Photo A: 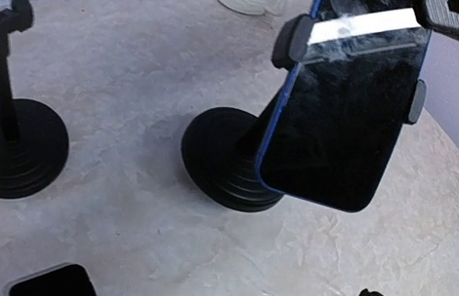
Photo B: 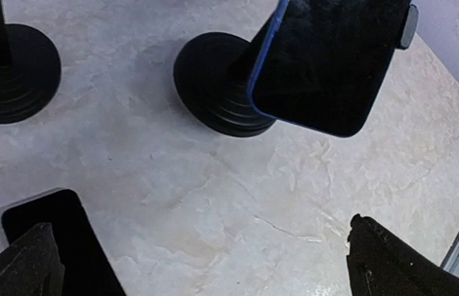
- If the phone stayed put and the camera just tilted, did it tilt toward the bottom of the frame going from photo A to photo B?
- yes
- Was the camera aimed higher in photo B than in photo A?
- no
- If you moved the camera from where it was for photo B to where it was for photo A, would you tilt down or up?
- up
